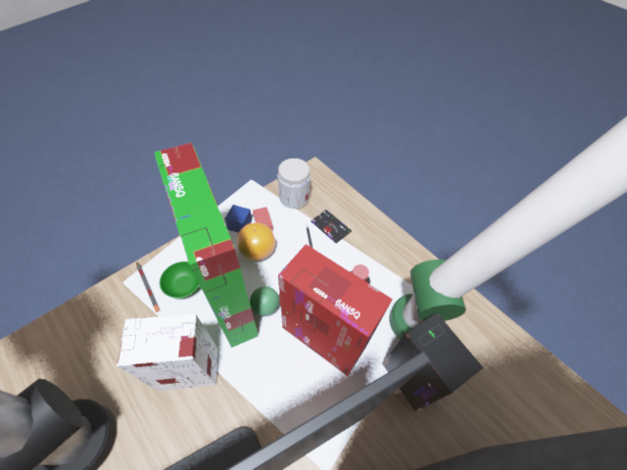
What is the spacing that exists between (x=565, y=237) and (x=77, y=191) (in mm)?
2521

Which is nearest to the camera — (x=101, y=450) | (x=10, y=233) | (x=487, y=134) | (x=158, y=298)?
(x=101, y=450)

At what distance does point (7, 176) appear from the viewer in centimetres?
186.1

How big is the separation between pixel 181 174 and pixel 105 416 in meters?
0.402

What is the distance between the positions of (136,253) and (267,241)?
1178 millimetres

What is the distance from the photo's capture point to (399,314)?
2.172 ft

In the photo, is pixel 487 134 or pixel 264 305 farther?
pixel 487 134

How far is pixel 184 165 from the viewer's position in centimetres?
47.5

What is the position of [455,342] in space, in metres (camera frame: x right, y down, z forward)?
(0.201, 0.153, 0.500)

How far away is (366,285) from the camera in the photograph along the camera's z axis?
0.490 meters

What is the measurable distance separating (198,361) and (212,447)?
0.161 meters

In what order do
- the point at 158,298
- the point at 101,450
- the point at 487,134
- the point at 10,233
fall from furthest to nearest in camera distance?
1. the point at 487,134
2. the point at 10,233
3. the point at 158,298
4. the point at 101,450

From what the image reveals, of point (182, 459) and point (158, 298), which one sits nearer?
point (182, 459)

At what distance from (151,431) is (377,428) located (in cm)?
37.0

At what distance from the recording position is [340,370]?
629 mm

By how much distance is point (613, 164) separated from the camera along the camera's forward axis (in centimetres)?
32.1

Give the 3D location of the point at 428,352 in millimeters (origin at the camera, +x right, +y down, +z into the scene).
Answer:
(161, 163, 490)

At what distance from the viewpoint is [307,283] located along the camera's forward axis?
1.599 feet

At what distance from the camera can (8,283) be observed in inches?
59.89

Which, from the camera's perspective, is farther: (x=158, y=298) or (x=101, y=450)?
(x=158, y=298)

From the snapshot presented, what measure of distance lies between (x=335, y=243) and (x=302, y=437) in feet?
1.940

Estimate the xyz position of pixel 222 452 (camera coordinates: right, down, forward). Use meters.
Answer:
(-0.141, 0.340, 0.548)

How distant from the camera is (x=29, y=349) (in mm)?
633
